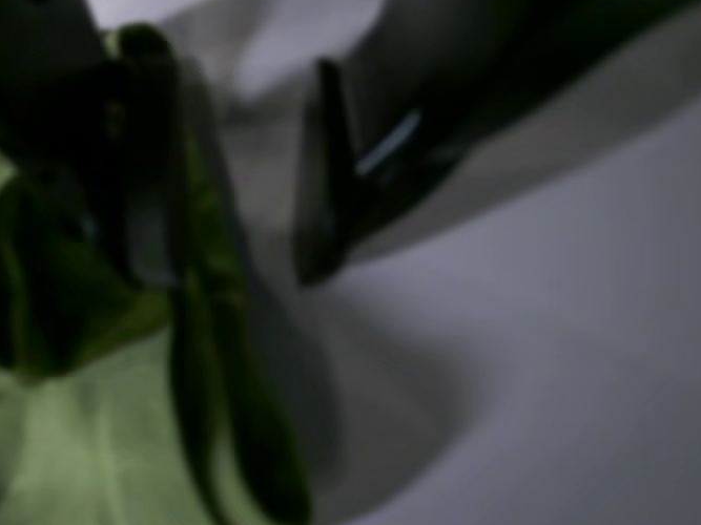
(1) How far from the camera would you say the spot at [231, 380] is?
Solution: The camera is 11.6 cm from the spot at [231, 380].
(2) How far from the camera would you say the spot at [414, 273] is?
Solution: The depth is 11.6 cm.
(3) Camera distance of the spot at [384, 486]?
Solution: Estimated at 10.8 cm.
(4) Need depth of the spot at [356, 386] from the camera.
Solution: Depth: 11.4 cm.
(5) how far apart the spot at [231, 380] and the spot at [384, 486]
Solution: Just about 3.4 cm.
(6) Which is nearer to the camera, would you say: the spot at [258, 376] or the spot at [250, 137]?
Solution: The spot at [258, 376], it seems.
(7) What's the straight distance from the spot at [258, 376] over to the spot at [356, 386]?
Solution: About 2.1 cm apart.
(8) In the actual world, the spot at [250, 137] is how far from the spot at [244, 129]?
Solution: Straight line: 0.3 cm.
